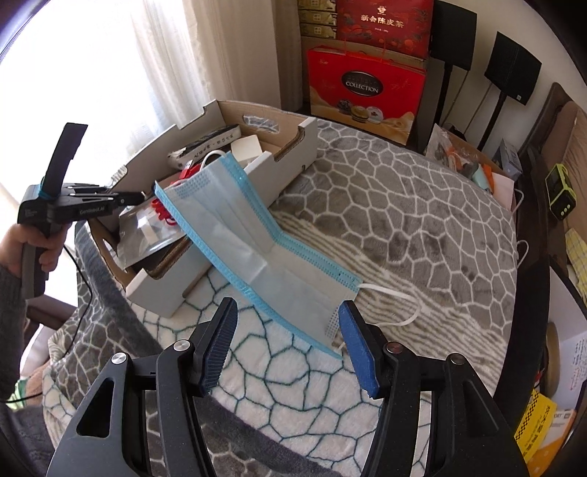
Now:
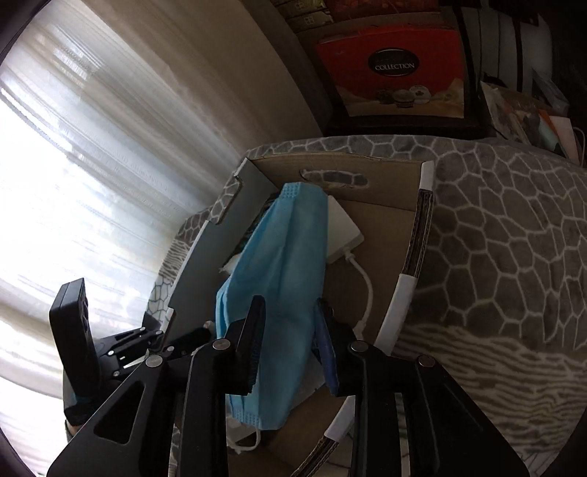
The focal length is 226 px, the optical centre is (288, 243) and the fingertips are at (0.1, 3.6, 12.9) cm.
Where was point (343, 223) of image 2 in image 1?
[254, 148]
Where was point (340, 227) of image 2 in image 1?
[252, 150]
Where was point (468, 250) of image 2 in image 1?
[332, 184]
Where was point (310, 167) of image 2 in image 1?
[250, 112]
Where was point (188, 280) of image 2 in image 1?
[145, 155]
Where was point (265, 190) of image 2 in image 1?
[217, 121]
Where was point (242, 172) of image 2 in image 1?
[208, 105]
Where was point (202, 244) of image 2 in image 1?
[165, 137]
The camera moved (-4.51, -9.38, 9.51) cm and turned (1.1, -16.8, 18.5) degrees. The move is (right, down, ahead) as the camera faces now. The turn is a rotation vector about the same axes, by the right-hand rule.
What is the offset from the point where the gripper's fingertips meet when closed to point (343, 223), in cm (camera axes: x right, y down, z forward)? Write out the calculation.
Match in image 1: (254, 148)
Lens distortion: too large to triangulate
Depth ≈ 18.6 cm
Right of the camera = (x - centre x) × depth / focal length = (343 - 288) × 18.6 / 226 = 4.5 cm
Down from the camera = (y - centre y) × depth / focal length = (223 - 243) × 18.6 / 226 = -1.6 cm
From the fingertips = (right, down, depth) - fingertips = (4.5, -1.6, 18.6) - (0.1, 3.6, 12.9) = (4.4, -5.2, 5.7) cm
Between the fingers? no
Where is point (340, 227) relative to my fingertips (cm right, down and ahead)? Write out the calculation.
Match in image 1: (252, 150)
Lens distortion: too large to triangulate
Depth ≈ 18.6 cm
Right of the camera = (x - centre x) × depth / focal length = (340 - 288) × 18.6 / 226 = 4.3 cm
Down from the camera = (y - centre y) × depth / focal length = (227 - 243) × 18.6 / 226 = -1.3 cm
From the fingertips = (right, down, depth) - fingertips = (4.3, -1.3, 18.6) - (0.1, 3.6, 12.9) = (4.2, -4.9, 5.7) cm
Between the fingers? no
